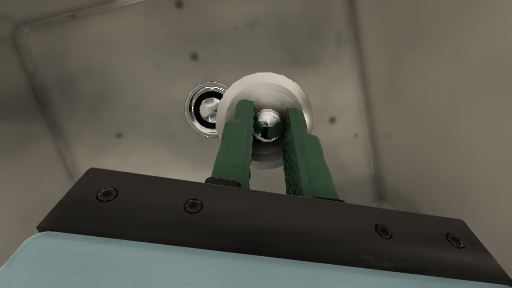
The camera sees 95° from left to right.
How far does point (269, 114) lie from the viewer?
14.1 centimetres

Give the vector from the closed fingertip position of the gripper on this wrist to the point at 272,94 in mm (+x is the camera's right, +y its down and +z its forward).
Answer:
(3, -16, 5)

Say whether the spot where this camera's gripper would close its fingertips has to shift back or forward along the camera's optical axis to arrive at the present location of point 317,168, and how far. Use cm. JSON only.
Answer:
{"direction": "back", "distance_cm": 5.1}

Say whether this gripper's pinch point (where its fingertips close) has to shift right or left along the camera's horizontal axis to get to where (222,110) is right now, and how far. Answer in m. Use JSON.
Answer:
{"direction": "left", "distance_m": 0.030}

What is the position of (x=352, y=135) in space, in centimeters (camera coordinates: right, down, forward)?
(16.7, -1.5, 41.2)

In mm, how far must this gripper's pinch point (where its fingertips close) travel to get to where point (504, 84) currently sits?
207

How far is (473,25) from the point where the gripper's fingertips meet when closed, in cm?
21.1

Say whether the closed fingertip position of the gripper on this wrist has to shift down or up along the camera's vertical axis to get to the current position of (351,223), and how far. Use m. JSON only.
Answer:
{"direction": "down", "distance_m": 0.038}

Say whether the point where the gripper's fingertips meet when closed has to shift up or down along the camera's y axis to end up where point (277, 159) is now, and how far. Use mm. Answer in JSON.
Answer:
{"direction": "down", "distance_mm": 28}

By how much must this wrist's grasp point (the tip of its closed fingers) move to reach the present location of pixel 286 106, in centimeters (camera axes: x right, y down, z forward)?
(1.3, -0.8, 0.7)

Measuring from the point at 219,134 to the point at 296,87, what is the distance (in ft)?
0.200

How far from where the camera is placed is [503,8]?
18.4 centimetres

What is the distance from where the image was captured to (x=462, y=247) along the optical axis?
0.208ft

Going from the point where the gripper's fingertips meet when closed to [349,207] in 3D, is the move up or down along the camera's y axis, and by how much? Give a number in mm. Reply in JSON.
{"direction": "down", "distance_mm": 35}

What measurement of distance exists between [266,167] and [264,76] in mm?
62

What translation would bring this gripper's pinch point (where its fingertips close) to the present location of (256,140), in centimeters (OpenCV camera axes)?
(-0.7, 1.5, 1.0)

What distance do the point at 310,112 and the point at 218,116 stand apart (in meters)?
0.063

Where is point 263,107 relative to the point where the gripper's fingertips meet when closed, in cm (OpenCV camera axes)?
(-0.3, -0.7, 0.6)

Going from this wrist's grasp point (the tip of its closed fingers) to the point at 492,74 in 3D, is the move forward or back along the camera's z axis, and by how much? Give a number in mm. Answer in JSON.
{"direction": "forward", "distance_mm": 52}

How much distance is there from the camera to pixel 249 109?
0.135 metres
